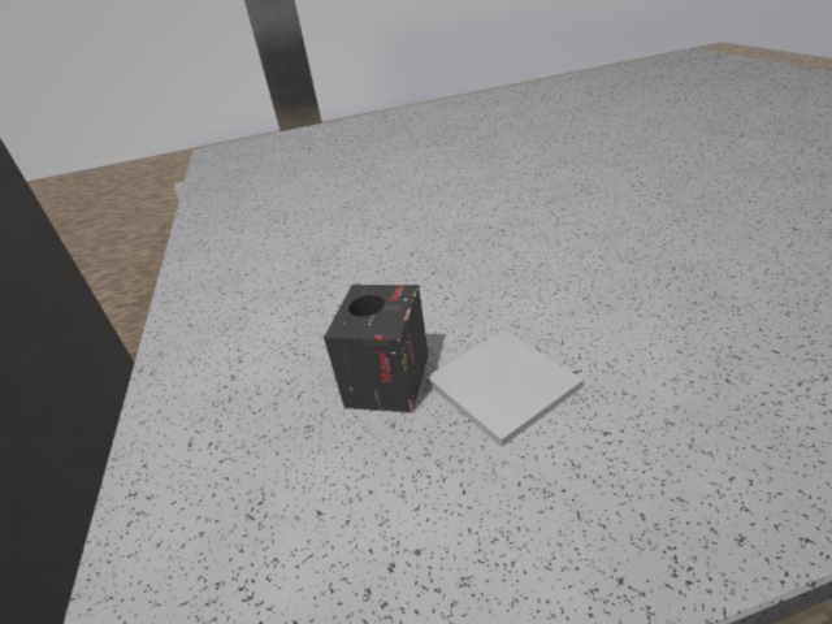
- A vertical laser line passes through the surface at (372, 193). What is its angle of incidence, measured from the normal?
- Approximately 0°
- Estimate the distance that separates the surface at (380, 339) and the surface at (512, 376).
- Approximately 4.2 inches
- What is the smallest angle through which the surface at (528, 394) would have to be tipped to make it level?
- Approximately 0°
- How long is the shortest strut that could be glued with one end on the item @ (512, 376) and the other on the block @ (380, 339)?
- Approximately 0.2 inches
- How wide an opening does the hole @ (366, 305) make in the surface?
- Approximately 1.0 inches
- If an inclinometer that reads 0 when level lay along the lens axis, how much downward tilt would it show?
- Approximately 36°
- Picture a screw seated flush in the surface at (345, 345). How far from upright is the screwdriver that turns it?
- Approximately 89°
